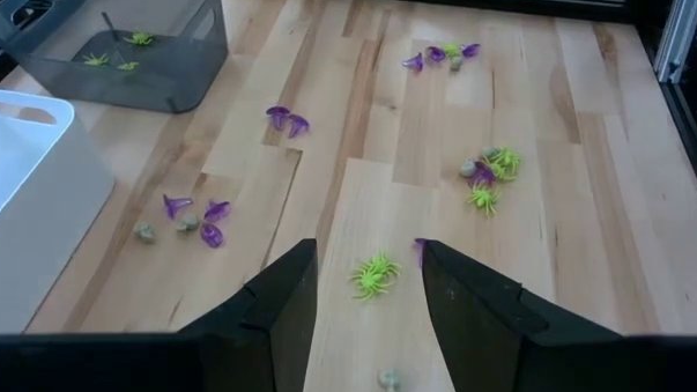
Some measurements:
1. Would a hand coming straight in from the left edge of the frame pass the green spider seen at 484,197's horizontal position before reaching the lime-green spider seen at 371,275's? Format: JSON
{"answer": "no"}
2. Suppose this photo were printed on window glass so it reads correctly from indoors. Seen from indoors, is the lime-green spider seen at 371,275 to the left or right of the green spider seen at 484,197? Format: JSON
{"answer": "left"}
